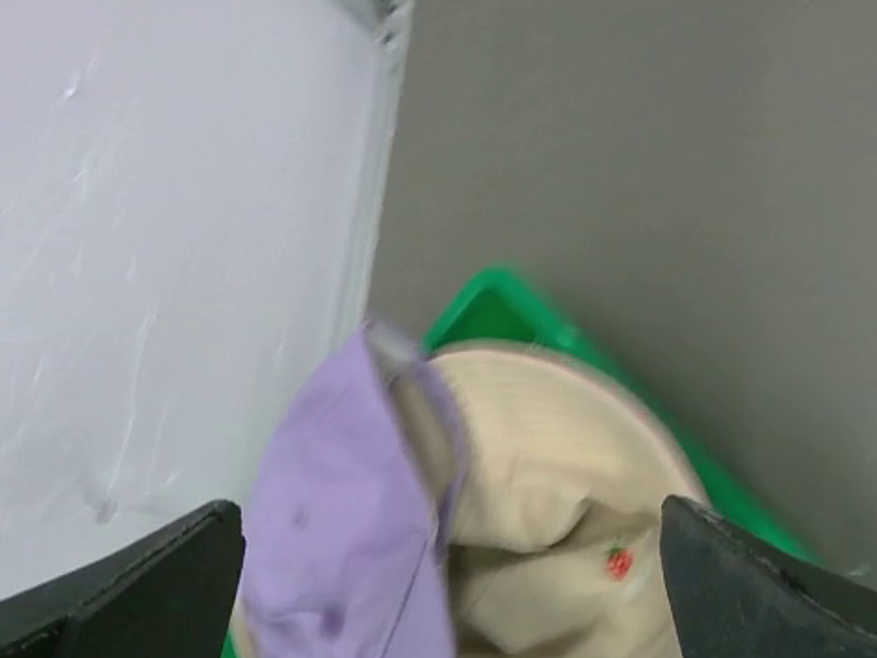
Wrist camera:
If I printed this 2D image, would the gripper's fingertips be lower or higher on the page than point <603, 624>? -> Higher.
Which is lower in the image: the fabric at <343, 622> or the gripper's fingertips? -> The fabric at <343, 622>.
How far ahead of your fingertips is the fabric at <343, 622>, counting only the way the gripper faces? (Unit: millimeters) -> 55 mm.
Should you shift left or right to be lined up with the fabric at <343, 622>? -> Left.
